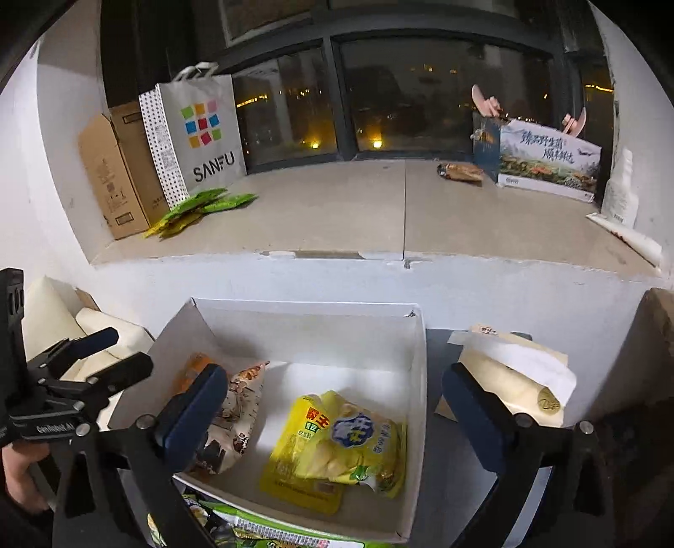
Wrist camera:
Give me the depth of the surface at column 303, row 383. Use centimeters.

Roughly 31.4 cm.

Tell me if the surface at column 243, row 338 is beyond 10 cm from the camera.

Yep.

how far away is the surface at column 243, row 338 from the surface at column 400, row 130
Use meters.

Roughly 0.700 m.

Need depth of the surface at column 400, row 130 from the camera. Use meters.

Roughly 0.640 m.

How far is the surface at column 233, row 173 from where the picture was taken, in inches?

Roughly 30.1 in.

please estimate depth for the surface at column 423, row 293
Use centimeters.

Roughly 31.4 cm.

